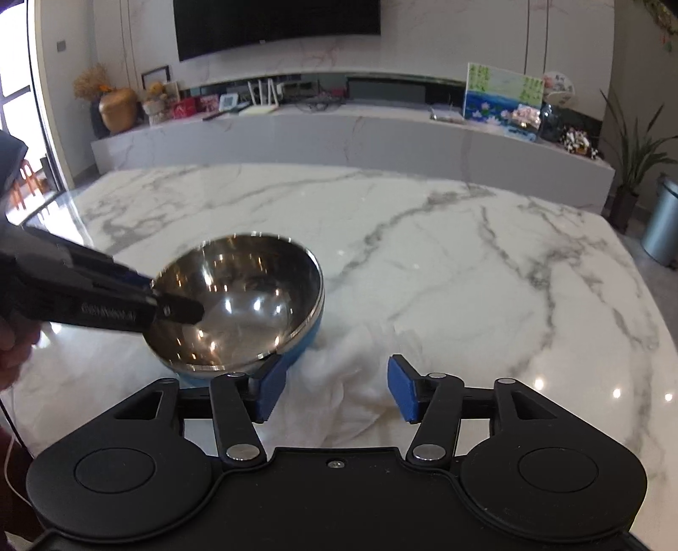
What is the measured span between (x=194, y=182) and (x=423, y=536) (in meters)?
0.61

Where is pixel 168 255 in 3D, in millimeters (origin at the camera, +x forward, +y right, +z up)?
(359, -212, 38)

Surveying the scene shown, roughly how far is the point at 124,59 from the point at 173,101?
657 mm

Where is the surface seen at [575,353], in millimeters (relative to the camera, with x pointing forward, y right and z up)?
(230, 223, -63)

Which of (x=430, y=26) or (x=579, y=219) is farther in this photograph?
(x=430, y=26)

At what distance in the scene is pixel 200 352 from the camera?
0.644 feet

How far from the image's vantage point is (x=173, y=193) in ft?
1.66

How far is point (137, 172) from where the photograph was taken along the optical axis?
0.63 meters

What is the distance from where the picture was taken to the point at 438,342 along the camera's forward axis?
9.98 inches

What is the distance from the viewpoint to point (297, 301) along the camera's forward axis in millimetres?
208

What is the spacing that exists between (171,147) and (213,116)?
1.193 ft

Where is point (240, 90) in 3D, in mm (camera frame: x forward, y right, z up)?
(1545, -561, 1139)

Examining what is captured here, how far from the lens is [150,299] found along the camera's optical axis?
0.519 feet

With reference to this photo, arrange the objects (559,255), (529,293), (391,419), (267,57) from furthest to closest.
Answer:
(267,57)
(559,255)
(529,293)
(391,419)

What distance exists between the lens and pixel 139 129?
5.431 feet

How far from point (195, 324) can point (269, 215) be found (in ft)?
0.81

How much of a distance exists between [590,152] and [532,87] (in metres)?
0.42

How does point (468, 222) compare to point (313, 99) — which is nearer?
point (468, 222)

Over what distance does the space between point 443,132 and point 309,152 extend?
25.31 inches

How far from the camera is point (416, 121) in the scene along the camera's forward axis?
1.22 metres

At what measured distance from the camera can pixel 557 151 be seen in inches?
41.48

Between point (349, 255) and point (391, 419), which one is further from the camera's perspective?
point (349, 255)

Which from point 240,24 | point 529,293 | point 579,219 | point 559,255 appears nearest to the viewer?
point 529,293
